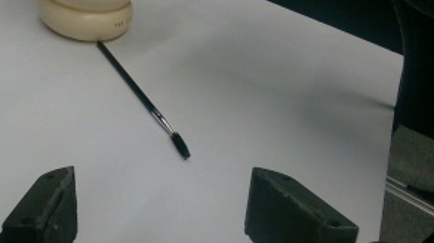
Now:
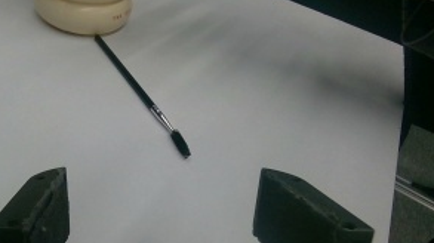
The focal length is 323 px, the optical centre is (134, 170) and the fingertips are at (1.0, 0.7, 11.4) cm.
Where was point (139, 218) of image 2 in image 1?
[142, 216]
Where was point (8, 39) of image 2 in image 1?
[13, 45]
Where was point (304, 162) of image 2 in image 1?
[297, 164]
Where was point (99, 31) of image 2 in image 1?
[102, 38]
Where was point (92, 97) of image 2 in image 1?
[95, 100]
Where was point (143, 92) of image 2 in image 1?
[144, 96]
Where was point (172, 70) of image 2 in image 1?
[172, 75]
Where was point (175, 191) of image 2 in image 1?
[175, 191]
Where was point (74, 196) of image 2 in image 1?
[79, 195]
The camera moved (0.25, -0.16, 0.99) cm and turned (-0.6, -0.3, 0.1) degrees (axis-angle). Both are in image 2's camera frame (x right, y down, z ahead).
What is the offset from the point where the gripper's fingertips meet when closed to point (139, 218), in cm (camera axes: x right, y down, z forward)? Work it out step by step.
Match in image 1: (142, 216)
Lens distortion: small
Corrected for the turn = (142, 216) rotated by (0.6, 0.3, -0.1) degrees = (144, 213)
Parallax in x = 144 - 139 = 5 px, too small to triangulate
Depth by eye ~ 21.0 cm
Right of the camera = (x - centre x) * depth / focal length = (139 - 134) * 21.0 / 323 = 0.3 cm
Down from the camera = (y - centre y) * depth / focal length = (218 - 170) * 21.0 / 323 = 3.1 cm
Offset = (right, down, depth) - fingertips = (0.3, 3.1, 21.0) - (1.0, 0.7, 11.4) = (-0.7, 2.4, 9.6) cm
Would the fingertips close on that exact spot? no
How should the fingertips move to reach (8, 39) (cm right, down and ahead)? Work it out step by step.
Match in image 1: (13, 45)
Lens distortion: small
Corrected for the turn = (13, 45) rotated by (0.6, 0.3, -0.1) degrees = (14, 42)
Parallax in x = 14 - 8 = 6 px, too small to triangulate
Depth by eye ~ 30.2 cm
Right of the camera ~ -12.0 cm
Down from the camera ~ -12.4 cm
Offset = (right, down, depth) - fingertips = (-12.0, -12.4, 30.2) - (1.0, 0.7, 11.4) = (-13.0, -13.1, 18.8) cm
Would the fingertips close on that exact spot? no
